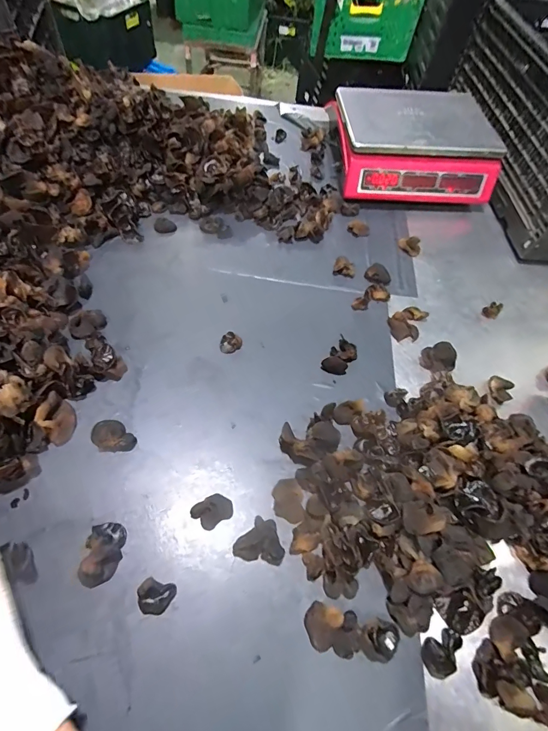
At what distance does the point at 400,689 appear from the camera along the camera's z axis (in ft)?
1.249

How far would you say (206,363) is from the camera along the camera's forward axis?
1.828 feet

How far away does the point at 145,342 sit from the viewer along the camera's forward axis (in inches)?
22.08

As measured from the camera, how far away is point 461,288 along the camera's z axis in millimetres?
737

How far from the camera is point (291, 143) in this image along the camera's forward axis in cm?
96.0

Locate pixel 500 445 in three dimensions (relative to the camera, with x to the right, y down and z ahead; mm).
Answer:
(285, 101, 502)

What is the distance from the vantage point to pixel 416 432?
1.679 feet

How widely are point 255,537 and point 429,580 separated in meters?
0.184

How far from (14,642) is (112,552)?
10.2 centimetres

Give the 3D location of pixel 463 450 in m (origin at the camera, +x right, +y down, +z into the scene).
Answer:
(0.224, 0.100, 0.470)

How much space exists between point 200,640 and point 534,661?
1.128ft

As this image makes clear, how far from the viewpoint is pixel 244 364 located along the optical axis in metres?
0.568

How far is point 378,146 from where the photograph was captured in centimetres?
79.0

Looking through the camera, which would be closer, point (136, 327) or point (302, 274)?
point (136, 327)

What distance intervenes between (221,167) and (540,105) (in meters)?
0.722

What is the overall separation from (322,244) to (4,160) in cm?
57.2

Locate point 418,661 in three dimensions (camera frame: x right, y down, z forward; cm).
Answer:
(14.4, 29.8, 39.3)

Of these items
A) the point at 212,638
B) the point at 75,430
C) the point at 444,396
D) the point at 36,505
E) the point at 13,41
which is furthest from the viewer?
the point at 13,41

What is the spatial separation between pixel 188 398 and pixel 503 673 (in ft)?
1.490

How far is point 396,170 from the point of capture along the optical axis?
2.693ft

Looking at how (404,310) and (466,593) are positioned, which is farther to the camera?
(404,310)

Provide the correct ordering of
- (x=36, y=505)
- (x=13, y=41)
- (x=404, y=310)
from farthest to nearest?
(x=13, y=41)
(x=404, y=310)
(x=36, y=505)

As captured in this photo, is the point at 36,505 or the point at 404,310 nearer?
the point at 36,505
